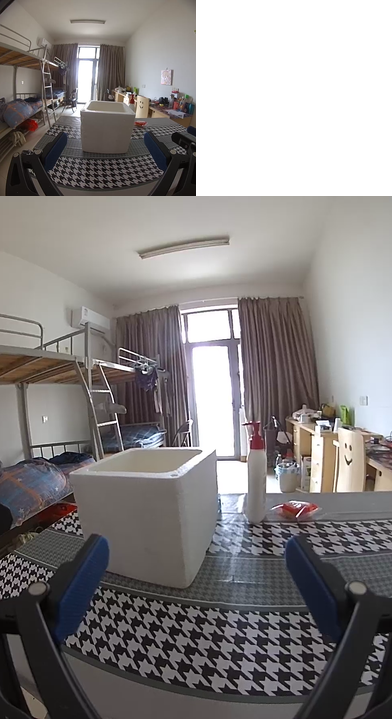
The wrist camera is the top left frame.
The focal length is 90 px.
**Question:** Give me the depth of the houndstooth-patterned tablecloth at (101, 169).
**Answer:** It's about 22cm away.

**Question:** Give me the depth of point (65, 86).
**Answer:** It's about 367cm away.

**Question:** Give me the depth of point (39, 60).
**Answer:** It's about 151cm away.

